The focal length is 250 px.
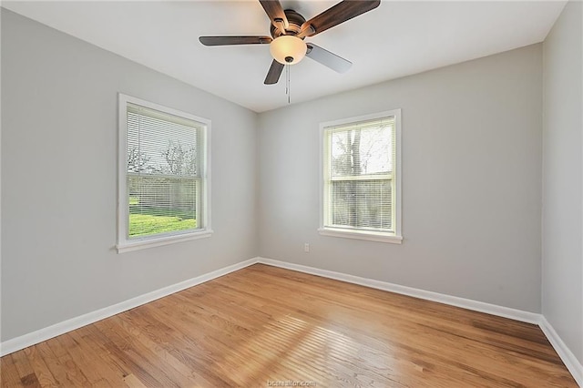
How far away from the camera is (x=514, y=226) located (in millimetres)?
2373

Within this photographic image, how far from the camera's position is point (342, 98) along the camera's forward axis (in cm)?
343

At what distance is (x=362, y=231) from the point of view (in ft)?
10.8

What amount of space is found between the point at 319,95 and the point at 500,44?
1991 millimetres

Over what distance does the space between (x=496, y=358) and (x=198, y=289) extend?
3.00 metres

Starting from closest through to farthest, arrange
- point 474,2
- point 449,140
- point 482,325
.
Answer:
point 474,2, point 482,325, point 449,140

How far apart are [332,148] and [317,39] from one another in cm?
155

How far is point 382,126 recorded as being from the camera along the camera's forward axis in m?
3.16

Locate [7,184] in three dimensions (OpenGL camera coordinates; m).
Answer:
(-2.17, 0.07, -1.88)

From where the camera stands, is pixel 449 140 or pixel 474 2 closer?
pixel 474 2

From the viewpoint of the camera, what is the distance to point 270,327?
7.36 ft

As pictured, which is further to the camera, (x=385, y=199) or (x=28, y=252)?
(x=385, y=199)

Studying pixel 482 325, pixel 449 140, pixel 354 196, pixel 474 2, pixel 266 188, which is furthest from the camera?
pixel 266 188

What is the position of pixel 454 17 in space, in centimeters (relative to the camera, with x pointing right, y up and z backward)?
(130, 141, -196)

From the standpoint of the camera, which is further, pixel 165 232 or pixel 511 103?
pixel 165 232

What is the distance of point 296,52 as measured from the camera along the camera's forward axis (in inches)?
73.5

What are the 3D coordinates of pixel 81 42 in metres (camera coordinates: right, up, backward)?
(-1.94, 1.40, -2.27)

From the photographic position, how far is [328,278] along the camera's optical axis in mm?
3527

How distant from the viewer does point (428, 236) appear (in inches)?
111

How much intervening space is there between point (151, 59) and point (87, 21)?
24.0 inches

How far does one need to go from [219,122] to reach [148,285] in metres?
2.32

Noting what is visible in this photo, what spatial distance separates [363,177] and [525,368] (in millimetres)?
2235

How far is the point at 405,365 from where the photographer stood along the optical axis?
5.71 feet
